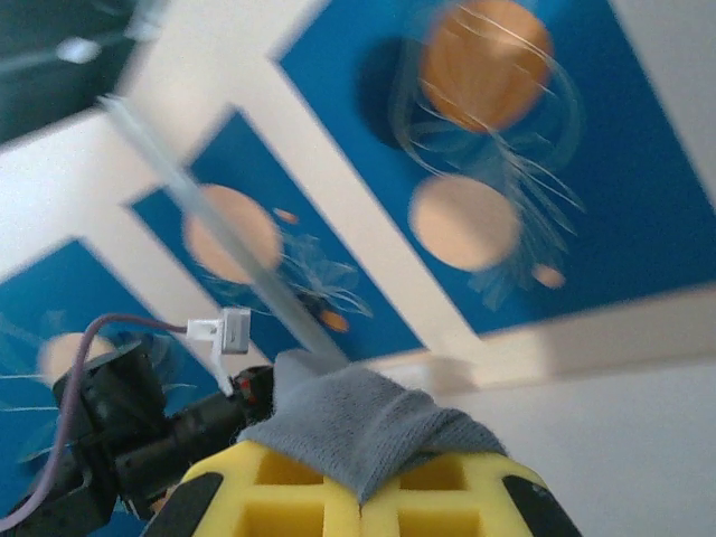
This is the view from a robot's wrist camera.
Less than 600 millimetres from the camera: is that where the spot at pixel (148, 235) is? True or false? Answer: False
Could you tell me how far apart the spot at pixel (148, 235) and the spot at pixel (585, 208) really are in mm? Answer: 803
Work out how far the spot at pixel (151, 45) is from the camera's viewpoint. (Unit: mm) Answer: 801
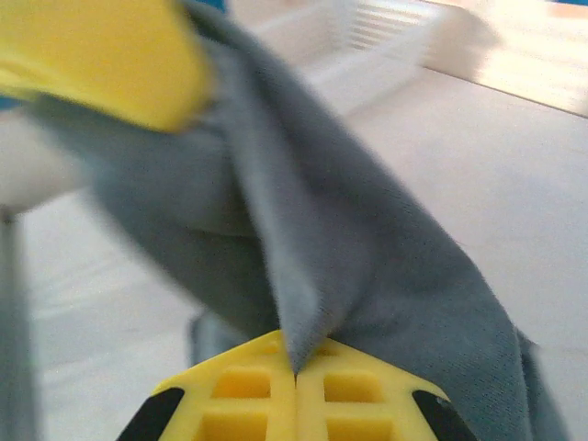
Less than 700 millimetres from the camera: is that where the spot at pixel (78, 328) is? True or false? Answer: True
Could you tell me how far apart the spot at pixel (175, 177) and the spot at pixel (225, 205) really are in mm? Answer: 13
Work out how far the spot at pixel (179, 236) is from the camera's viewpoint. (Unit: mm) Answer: 88
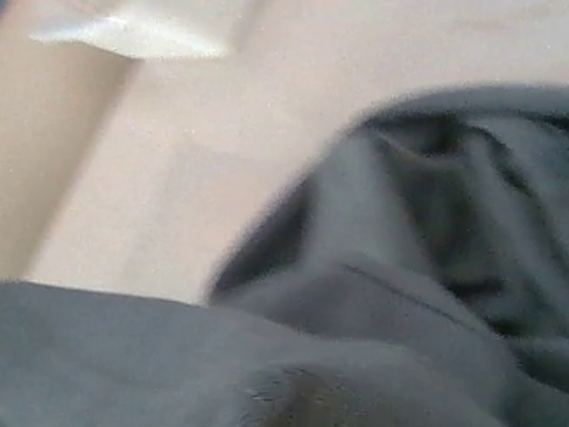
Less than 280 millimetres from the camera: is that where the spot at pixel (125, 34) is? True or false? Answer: False
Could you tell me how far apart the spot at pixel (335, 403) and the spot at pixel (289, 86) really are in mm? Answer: 401
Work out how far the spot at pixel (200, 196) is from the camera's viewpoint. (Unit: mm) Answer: 510
